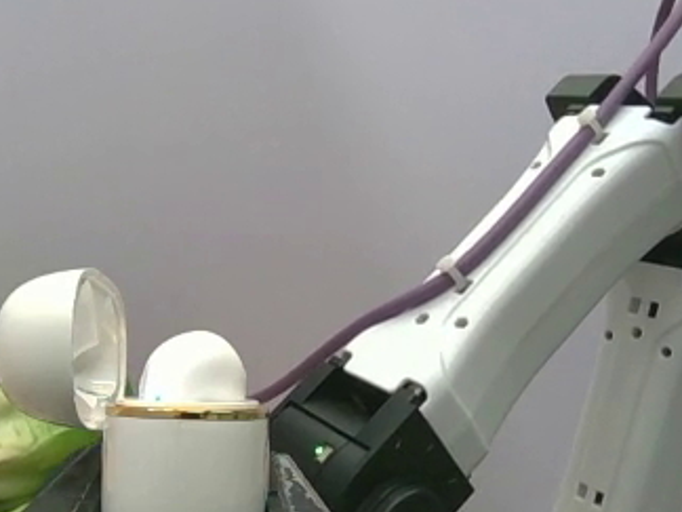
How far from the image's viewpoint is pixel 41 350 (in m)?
0.103

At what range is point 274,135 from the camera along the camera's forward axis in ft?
2.691

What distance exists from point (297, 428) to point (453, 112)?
0.502 m

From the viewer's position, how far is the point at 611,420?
0.444 meters

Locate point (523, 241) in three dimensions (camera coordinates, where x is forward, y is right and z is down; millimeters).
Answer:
(363, 76, -5)

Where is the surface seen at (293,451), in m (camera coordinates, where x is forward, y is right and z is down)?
(0.325, -0.019, 0.079)

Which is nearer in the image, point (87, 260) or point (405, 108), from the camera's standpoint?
point (405, 108)

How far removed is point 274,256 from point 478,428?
500mm

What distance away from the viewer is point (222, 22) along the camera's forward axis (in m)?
0.832

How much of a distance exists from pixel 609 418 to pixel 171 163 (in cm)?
54.2

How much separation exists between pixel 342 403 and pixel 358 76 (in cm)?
51.3

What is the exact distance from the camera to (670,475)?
44.1 cm

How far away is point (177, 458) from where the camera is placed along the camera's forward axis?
10.0cm

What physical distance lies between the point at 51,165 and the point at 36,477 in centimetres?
38.8

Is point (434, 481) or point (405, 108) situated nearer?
point (434, 481)

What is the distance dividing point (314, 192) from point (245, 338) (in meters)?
0.161

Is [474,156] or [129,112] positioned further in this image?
[129,112]

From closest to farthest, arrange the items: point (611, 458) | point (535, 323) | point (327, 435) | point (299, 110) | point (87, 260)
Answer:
point (327, 435) < point (535, 323) < point (611, 458) < point (299, 110) < point (87, 260)

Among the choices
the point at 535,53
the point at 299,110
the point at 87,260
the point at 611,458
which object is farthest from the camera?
the point at 87,260

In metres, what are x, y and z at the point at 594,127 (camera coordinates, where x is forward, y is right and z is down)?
(0.391, 0.112, -0.056)

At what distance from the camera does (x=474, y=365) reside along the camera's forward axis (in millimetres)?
339

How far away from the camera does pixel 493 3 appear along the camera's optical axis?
0.770 m

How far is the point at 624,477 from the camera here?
43.8cm
